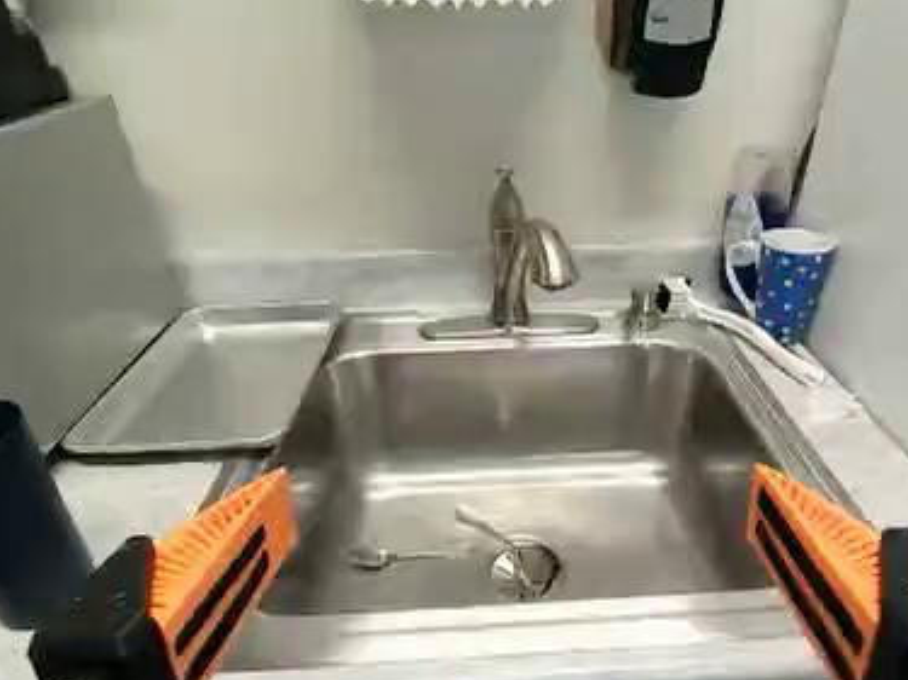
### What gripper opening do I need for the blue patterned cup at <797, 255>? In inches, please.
3.1 inches

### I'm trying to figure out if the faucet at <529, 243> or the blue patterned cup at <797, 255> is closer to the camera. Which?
the faucet

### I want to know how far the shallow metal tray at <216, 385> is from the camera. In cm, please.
73.4 centimeters

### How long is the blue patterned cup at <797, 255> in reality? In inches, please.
5.7 inches

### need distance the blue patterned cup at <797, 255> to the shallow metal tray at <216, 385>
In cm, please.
76.0 centimeters

